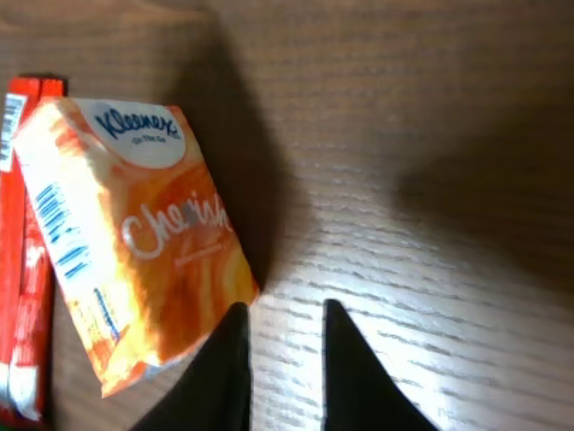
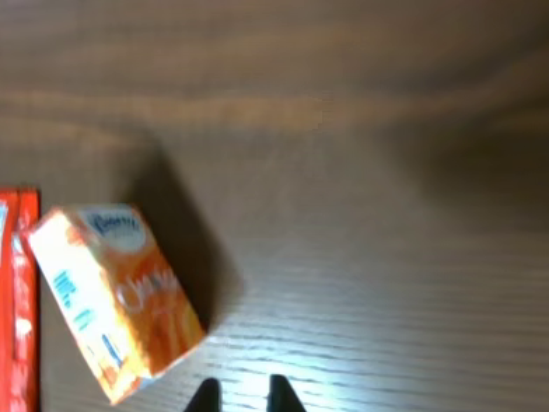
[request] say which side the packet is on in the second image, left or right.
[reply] left
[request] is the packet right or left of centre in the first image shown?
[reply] left
